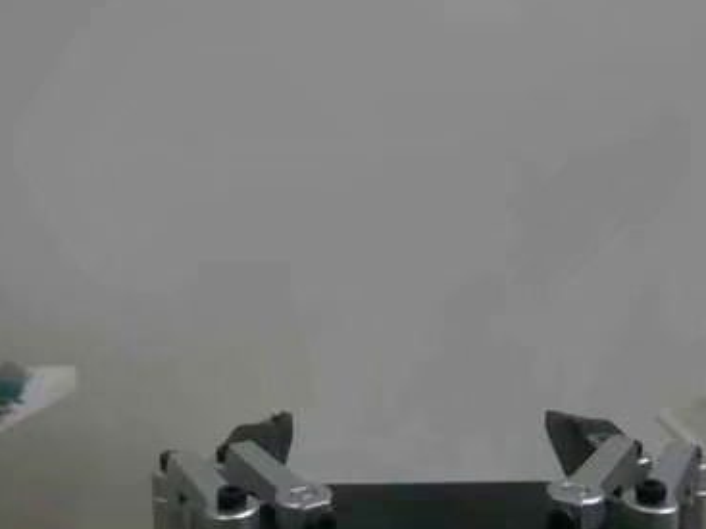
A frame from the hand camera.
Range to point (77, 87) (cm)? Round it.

That's 69 cm.

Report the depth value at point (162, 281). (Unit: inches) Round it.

28 in.

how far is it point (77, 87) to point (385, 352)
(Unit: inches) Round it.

My estimate is 17 in.

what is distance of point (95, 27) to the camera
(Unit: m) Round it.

Estimated at 0.68 m.

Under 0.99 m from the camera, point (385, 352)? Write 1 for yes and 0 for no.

1

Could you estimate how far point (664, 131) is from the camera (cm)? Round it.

Around 61 cm.

